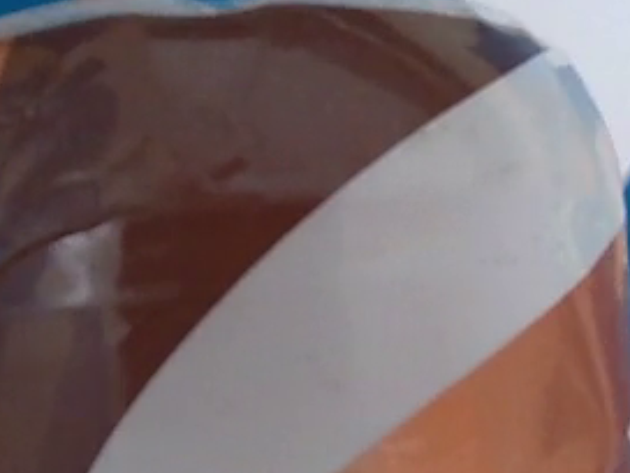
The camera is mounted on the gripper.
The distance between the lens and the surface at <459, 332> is 6 cm.
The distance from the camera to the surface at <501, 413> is 6 cm.
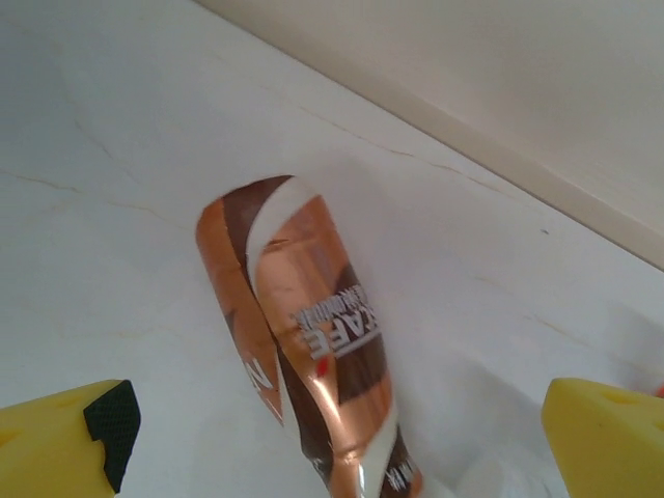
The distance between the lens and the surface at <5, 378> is 18 cm.
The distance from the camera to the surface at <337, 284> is 16 cm.
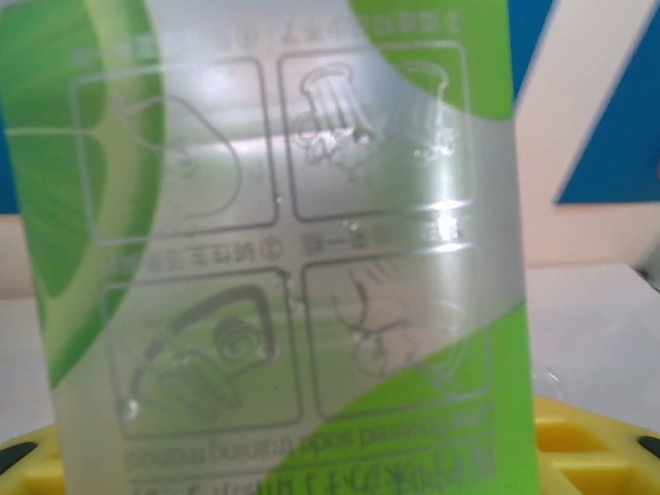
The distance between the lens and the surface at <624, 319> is 62 cm.
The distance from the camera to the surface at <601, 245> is 70 cm.
